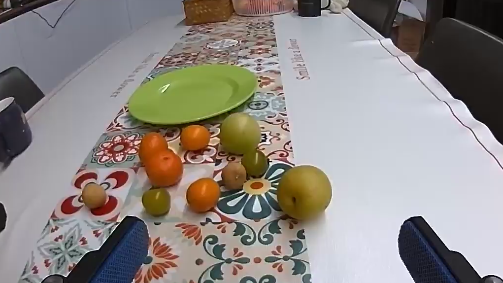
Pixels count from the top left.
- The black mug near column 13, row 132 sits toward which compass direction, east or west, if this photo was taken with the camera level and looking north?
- west
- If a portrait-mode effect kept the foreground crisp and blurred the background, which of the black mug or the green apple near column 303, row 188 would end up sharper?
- the green apple
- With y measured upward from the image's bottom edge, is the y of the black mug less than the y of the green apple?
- no
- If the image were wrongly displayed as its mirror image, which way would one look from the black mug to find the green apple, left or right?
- left
